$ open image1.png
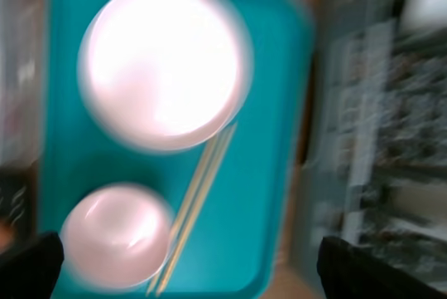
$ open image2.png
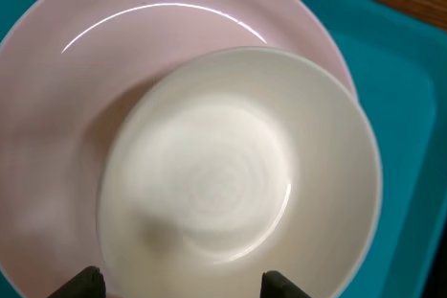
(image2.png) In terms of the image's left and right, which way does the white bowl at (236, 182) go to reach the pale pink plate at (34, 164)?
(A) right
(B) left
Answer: B
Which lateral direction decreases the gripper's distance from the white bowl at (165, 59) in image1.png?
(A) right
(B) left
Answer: B
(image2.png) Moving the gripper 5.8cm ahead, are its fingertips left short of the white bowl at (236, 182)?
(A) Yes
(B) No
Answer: A
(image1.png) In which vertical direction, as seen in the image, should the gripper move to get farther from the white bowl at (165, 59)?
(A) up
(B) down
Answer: B
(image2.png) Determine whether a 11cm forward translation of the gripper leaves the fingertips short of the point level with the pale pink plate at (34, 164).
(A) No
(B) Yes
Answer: A
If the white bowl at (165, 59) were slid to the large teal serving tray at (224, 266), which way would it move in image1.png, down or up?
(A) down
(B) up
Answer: A
